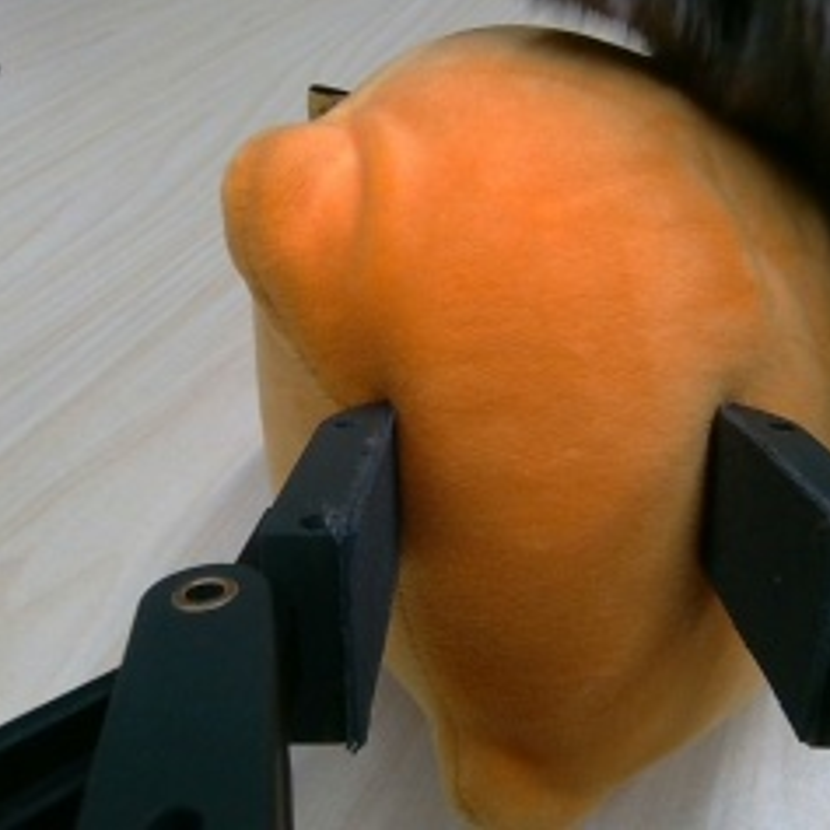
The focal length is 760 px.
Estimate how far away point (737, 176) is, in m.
0.124
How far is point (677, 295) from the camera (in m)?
0.091
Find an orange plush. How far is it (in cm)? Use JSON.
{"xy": [541, 264], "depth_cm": 9.0}
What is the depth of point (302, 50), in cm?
39.5
